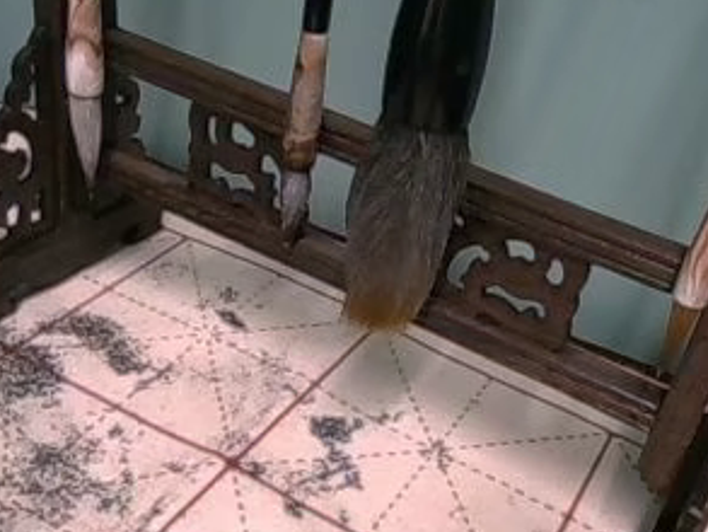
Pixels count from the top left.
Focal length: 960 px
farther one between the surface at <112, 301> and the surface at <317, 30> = surface at <112, 301>
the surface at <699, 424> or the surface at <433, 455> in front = surface at <699, 424>
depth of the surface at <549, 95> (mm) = 365
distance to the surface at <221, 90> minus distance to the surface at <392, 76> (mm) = 62
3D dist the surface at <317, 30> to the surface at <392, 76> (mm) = 33
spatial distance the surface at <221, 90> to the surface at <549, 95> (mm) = 132
